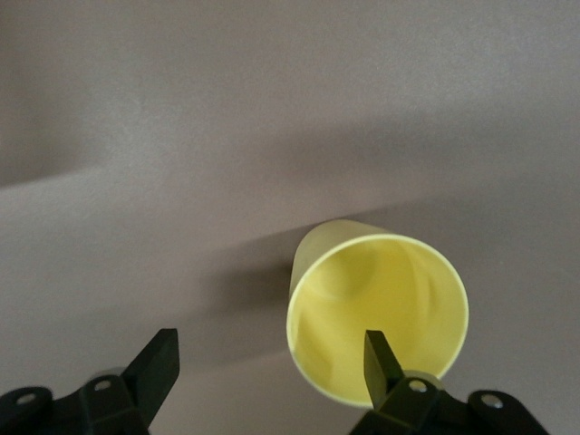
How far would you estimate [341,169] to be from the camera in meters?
0.211

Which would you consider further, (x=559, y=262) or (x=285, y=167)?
(x=559, y=262)

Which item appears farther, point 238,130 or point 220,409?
point 220,409

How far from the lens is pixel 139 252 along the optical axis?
21.1 centimetres

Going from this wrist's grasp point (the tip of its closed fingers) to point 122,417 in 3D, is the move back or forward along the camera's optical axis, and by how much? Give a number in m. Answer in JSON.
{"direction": "back", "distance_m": 0.076}

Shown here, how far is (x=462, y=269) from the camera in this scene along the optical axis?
23.0cm

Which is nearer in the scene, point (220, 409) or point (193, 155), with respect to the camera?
point (193, 155)

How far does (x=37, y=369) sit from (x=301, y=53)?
252 mm

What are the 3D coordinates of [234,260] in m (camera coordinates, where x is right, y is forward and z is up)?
(-0.036, 0.217, -0.024)

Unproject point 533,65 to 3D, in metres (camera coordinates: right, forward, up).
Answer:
(0.143, 0.207, 0.092)

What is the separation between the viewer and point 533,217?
22.6 centimetres

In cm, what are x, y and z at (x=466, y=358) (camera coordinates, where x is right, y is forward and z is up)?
(12.1, 24.4, -9.6)

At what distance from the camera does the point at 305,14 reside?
192 millimetres

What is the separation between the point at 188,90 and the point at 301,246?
0.358 ft

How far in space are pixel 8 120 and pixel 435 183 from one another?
0.814 feet

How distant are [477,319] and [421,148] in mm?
124

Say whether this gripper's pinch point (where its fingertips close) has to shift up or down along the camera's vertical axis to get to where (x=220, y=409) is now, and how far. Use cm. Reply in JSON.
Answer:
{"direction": "down", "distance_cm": 6.5}

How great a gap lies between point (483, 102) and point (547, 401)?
0.221 metres

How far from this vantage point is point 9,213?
0.201m

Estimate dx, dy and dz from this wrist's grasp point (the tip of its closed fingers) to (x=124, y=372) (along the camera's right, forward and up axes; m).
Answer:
(-0.046, -0.047, 0.011)

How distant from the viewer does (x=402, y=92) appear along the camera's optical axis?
0.671ft

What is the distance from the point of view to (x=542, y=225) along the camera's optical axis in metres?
0.228

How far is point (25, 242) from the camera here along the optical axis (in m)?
0.205

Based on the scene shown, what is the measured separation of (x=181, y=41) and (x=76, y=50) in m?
0.056

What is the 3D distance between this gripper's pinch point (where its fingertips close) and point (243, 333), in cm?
6.7
